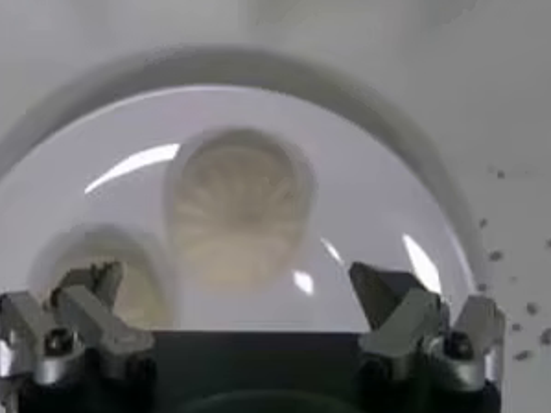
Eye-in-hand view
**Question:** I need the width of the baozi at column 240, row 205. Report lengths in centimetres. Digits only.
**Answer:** 8.4

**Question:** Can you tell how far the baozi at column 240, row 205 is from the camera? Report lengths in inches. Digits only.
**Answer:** 13.8

